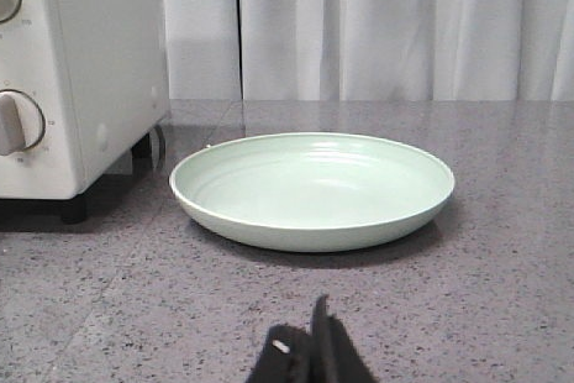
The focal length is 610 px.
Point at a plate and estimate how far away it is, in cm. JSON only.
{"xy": [284, 192], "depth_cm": 46.1}
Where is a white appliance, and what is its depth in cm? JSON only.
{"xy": [48, 8], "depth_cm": 34.3}
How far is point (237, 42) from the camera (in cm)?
74.3
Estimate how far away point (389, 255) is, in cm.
37.2
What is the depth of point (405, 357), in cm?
27.7
